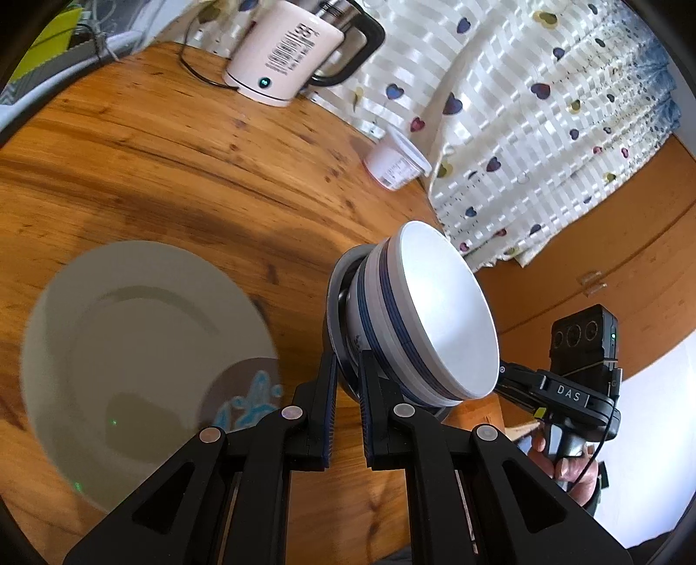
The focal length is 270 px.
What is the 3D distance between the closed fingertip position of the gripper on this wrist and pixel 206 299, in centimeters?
8.5

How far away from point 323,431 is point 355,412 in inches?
5.85

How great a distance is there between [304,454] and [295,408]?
0.017 meters

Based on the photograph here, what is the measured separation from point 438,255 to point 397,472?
0.193 m

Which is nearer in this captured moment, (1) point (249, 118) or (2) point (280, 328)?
(2) point (280, 328)

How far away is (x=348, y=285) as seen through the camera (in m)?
0.145

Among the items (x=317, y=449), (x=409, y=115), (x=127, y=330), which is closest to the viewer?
(x=317, y=449)

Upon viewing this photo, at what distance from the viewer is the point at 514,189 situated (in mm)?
804

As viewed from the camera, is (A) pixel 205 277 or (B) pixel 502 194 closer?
(A) pixel 205 277

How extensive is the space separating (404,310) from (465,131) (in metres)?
0.653

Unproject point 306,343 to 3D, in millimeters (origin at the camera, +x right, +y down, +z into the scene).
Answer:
(-32, 42, 210)

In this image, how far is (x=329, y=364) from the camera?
4.16 inches

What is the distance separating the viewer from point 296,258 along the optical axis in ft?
0.805

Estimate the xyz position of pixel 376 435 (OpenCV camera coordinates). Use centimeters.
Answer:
(0.9, 4.4, 7.2)

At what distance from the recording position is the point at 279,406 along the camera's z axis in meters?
0.135

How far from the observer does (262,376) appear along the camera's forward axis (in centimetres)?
14.0

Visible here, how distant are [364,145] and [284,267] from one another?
0.464 meters

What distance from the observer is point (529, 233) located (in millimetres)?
859

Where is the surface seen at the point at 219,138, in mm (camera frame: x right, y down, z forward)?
(-146, -177, 247)

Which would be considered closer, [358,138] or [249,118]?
[249,118]

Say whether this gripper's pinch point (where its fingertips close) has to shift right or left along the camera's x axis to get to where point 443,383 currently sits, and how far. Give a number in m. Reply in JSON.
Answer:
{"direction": "right", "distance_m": 0.045}

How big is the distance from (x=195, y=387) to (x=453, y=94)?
728mm

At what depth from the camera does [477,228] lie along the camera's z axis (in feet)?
3.202

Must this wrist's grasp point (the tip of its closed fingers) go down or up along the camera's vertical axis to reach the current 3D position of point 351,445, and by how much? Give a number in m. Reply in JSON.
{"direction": "down", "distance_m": 0.089}

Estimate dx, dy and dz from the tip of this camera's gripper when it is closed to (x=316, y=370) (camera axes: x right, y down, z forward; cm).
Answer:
(-2.3, 2.8, 7.4)

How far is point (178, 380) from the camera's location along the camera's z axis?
115mm

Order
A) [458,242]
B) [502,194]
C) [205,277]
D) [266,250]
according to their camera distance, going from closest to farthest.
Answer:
[205,277], [266,250], [502,194], [458,242]
